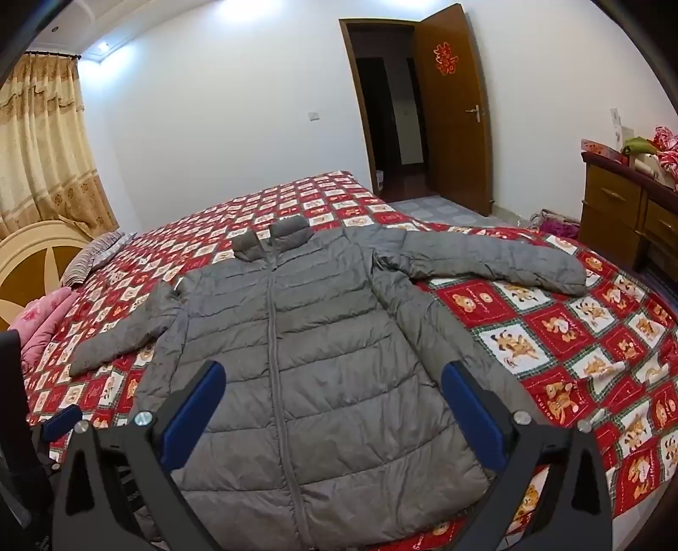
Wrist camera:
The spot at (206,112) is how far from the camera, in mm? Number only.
1764
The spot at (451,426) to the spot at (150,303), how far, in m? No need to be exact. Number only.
0.59
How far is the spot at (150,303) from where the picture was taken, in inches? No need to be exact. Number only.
19
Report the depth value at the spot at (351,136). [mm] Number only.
2149
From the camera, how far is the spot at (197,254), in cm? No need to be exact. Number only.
76
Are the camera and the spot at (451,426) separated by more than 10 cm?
yes
